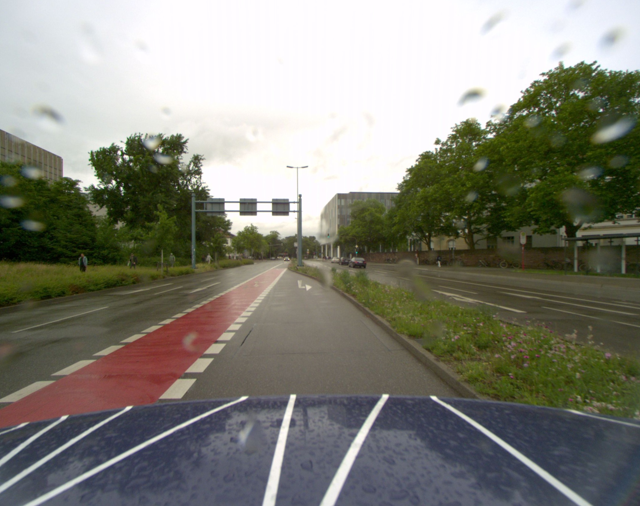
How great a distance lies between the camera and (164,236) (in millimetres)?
19744

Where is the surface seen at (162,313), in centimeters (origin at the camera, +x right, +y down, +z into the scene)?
(-494, 189, 802)

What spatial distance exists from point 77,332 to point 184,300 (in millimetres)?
4360

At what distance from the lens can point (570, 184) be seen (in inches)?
836

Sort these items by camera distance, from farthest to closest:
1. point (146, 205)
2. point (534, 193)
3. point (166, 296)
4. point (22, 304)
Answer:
1. point (146, 205)
2. point (534, 193)
3. point (166, 296)
4. point (22, 304)

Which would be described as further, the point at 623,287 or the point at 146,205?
the point at 146,205

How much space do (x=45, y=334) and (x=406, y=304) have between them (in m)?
9.42

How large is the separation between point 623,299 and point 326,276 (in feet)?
43.3

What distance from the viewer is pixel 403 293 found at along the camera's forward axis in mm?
10306

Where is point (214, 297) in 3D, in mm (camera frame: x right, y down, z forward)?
(-4534, 1889, 11134)

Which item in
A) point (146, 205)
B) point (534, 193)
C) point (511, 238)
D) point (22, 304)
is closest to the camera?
point (22, 304)

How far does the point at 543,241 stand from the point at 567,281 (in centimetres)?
2795

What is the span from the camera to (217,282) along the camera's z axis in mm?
17512

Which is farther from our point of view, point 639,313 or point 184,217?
point 184,217

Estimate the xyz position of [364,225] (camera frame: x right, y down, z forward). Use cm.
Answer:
(1006, -642, 6627)

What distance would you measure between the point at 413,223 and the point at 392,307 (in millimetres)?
36434

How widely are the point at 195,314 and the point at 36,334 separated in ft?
11.9

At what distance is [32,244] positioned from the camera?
2293 cm

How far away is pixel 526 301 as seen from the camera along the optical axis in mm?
10966

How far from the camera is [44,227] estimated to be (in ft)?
78.3

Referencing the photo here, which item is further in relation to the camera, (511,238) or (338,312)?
(511,238)

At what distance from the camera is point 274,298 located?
10781 mm

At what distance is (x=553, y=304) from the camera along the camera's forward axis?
10.4m
